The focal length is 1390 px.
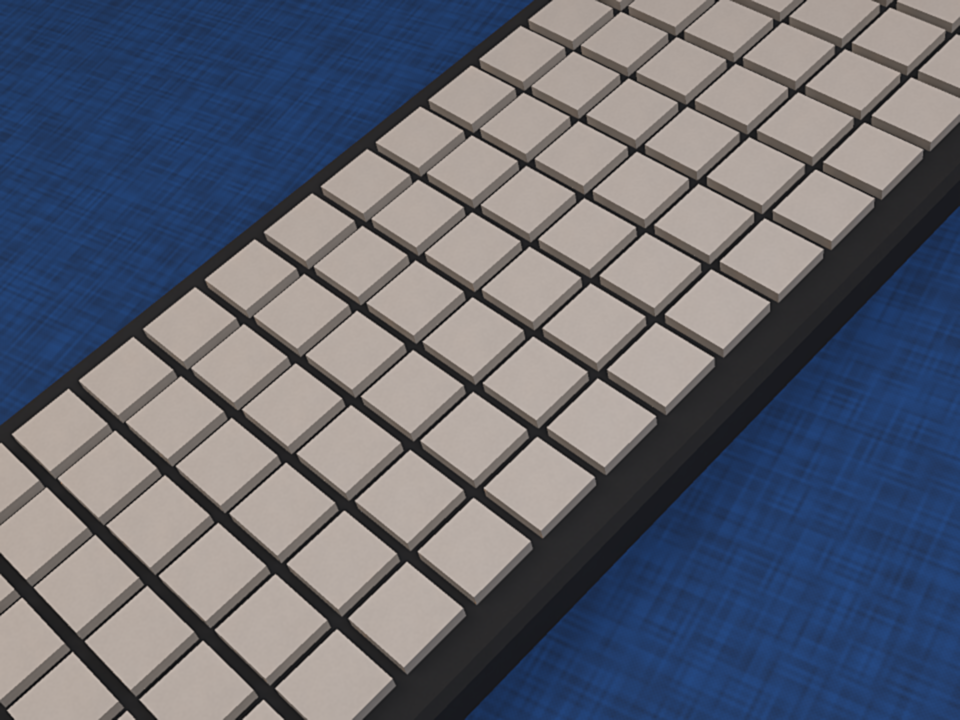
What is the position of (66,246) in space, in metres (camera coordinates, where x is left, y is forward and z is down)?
(0.111, 0.373, -0.031)

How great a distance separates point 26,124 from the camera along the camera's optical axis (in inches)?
16.07

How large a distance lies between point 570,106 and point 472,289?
6.1 cm

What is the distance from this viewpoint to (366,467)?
0.951ft

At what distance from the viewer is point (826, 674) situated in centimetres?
26.3

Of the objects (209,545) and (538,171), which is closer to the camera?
(209,545)

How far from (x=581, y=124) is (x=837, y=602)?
135 mm

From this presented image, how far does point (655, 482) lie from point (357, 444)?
0.208 feet

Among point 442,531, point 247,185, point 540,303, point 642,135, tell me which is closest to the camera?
point 442,531

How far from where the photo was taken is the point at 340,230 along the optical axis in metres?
0.335

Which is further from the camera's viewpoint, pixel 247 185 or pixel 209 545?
pixel 247 185

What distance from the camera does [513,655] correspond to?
26.9 centimetres

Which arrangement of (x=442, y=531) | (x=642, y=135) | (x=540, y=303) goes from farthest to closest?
(x=642, y=135) > (x=540, y=303) > (x=442, y=531)

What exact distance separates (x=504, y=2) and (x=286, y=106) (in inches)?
2.81

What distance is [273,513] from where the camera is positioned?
0.940ft

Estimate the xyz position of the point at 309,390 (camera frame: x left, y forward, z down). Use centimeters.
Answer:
(3.8, 30.5, 0.7)

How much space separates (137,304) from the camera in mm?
355

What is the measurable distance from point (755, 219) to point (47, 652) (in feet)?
0.589

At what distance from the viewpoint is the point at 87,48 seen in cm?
42.6

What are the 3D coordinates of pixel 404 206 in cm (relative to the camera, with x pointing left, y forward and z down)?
(1.8, 33.6, -3.7)

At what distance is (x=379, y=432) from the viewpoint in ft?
0.968

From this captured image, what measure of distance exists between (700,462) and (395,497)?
0.064 metres

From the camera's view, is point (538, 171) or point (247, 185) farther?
point (247, 185)
